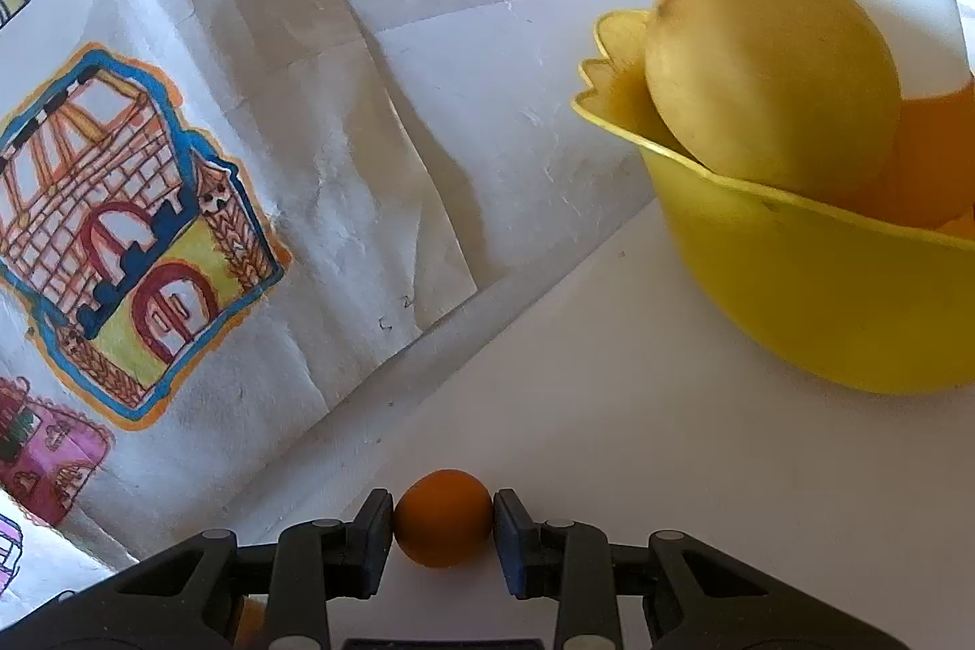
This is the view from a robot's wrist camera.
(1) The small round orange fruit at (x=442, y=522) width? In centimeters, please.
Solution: 3.0
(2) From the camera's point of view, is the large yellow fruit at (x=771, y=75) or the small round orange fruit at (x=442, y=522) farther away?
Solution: small round orange fruit
